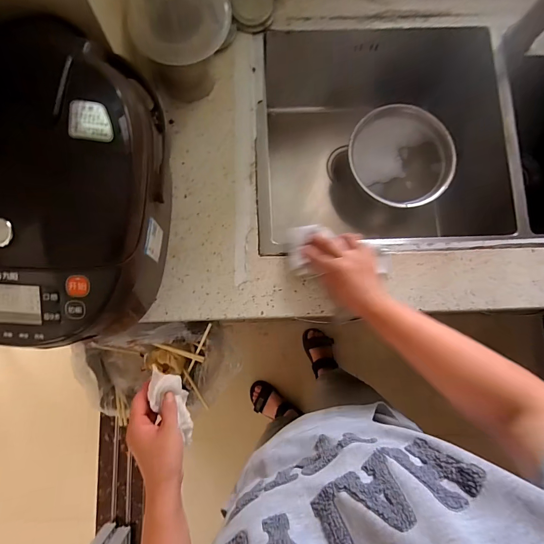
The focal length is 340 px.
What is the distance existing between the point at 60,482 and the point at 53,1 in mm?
1863

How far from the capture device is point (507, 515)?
0.204m

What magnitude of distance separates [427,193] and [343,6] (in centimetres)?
37.9

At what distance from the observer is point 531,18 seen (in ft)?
1.951

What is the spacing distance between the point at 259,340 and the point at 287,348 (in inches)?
4.67

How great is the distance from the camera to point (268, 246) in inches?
21.77

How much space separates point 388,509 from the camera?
227 mm

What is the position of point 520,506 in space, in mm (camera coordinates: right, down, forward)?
(147, 140, 203)

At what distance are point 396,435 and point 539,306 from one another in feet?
1.340

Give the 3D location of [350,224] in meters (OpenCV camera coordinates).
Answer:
(0.196, -0.119, 0.882)

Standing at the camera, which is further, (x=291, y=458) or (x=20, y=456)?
(x=20, y=456)

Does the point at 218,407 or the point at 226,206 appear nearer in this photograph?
the point at 226,206

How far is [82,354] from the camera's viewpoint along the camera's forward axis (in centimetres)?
59.6

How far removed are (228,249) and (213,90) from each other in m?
0.277

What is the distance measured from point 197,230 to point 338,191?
438 millimetres

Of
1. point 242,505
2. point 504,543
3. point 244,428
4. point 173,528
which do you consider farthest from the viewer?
point 244,428

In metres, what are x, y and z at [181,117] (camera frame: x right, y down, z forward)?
(-0.155, -0.261, 0.582)

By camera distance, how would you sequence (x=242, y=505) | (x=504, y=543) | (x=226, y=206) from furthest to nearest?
1. (x=226, y=206)
2. (x=242, y=505)
3. (x=504, y=543)

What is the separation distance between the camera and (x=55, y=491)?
4.945ft

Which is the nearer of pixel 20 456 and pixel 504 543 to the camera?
pixel 504 543

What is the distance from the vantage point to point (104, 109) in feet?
1.142

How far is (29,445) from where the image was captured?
56.34 inches

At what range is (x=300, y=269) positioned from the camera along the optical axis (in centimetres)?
52.5
